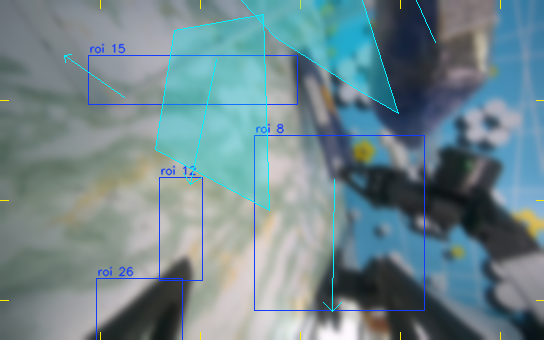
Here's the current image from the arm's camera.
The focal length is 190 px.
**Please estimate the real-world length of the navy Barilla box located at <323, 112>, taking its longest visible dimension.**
9.5 inches

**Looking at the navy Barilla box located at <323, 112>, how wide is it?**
2.1 inches

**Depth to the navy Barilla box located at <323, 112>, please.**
14.9 inches

